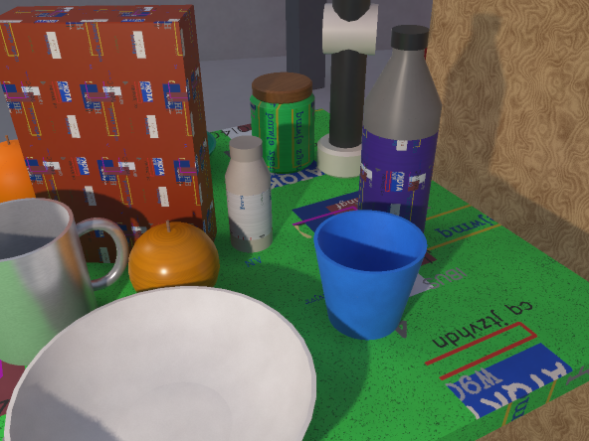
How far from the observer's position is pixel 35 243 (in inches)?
18.22

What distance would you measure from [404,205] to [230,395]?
230mm

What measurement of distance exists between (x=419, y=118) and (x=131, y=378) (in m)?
0.305

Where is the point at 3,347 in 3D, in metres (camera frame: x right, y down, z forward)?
(-0.220, 0.096, 0.416)

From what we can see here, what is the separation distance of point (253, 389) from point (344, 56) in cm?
37.4

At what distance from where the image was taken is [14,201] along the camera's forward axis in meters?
0.439

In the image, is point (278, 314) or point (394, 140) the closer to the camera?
point (278, 314)

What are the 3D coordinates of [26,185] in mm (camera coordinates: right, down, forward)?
(-279, -37, 574)

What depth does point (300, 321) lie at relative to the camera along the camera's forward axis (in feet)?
1.524

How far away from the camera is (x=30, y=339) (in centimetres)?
41.1

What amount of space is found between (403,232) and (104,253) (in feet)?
0.918

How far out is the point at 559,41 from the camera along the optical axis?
2.296ft

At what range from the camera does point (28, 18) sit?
1.391 ft

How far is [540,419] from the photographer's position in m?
0.905

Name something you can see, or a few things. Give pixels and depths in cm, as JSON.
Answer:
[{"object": "bottle", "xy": [401, 131], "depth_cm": 46.8}, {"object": "mug", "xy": [32, 280], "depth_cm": 38.8}, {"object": "box", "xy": [109, 114], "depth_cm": 44.9}, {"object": "cup", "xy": [367, 249], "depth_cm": 47.6}]

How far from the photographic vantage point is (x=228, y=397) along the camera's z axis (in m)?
0.393
